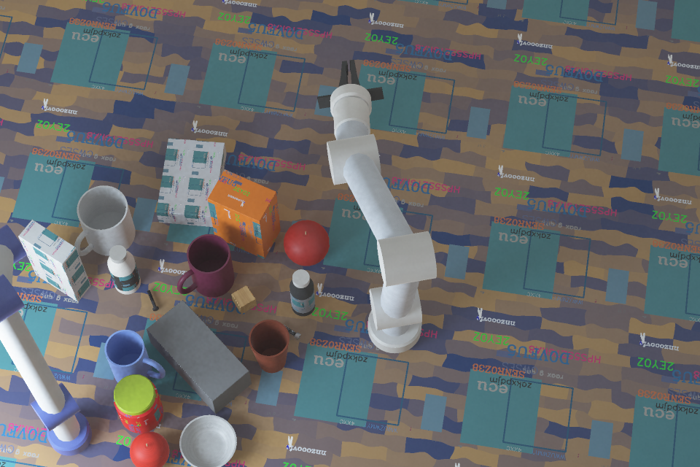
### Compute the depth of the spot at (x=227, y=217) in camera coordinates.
The camera is 2.84 m from the spot at (x=227, y=217).

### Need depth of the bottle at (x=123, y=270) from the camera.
It's about 2.82 m away.

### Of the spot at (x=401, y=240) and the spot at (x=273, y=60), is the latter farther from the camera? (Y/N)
Y

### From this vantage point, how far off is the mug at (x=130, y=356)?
Depth: 2.85 m.

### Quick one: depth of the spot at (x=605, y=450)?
Its depth is about 2.78 m.

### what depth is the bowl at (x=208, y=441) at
I'd estimate 2.78 m.

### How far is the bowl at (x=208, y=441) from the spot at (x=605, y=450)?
Approximately 0.69 m.

